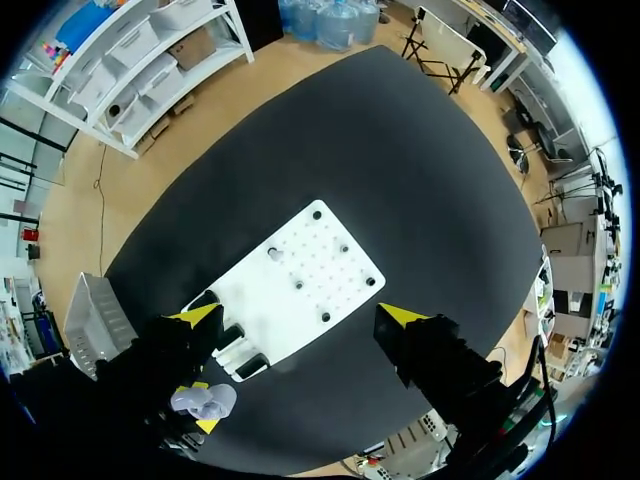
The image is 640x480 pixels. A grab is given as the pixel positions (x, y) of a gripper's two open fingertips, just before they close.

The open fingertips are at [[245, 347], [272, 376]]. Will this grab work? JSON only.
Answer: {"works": true}

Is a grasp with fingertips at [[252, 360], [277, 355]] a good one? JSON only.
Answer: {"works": false, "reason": "finger_hits_object"}

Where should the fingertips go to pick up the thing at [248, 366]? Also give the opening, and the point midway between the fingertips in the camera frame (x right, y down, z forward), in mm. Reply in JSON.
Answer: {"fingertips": [[240, 346], [268, 381]], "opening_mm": 75, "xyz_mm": [-81, 206, 278]}

